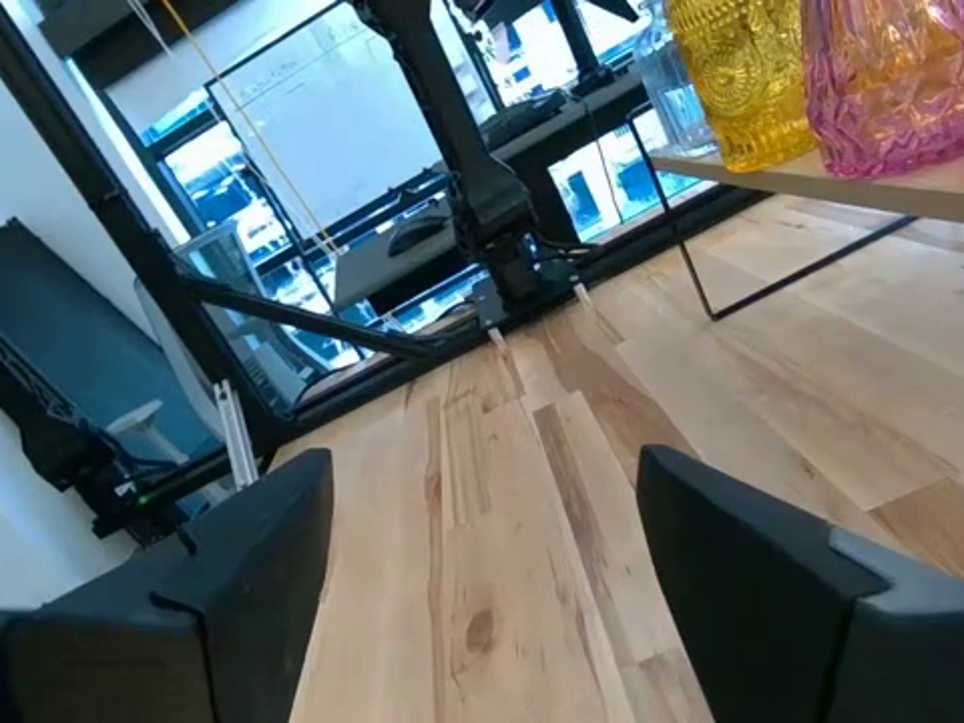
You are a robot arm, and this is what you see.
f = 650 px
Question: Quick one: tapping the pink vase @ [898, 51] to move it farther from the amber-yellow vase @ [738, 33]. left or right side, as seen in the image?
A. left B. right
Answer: A

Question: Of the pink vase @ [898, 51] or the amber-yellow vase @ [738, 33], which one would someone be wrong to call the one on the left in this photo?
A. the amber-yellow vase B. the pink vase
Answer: B

